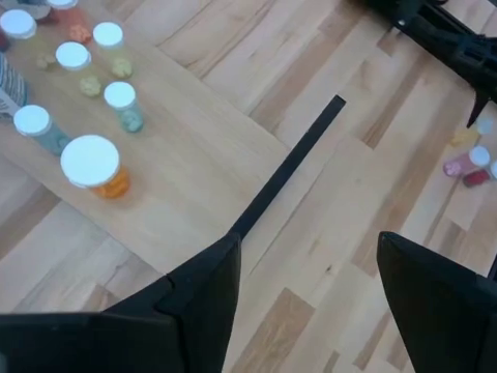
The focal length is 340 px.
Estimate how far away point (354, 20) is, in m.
0.53
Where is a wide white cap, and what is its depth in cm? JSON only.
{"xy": [90, 155], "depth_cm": 28.4}
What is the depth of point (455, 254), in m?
0.46
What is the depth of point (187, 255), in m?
0.34
